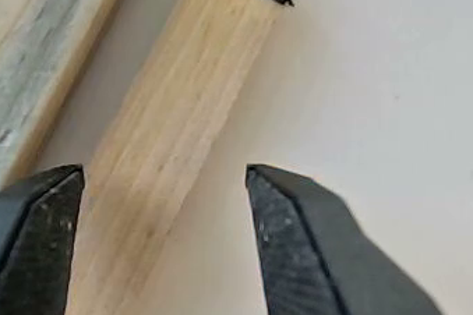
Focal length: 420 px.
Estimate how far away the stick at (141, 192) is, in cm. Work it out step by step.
Physical size ≈ 2.4 cm
Endpoints: (89, 167), (177, 210)
Size in pixels = √((177 - 89)² + (210 - 167)²) = 98 px
Depth = focal length × physical size / size in pixels = 420 × 2.4 / 98 = 10.3 cm
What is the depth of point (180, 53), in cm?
10.9
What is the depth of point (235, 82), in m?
0.11
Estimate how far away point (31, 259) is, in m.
0.07
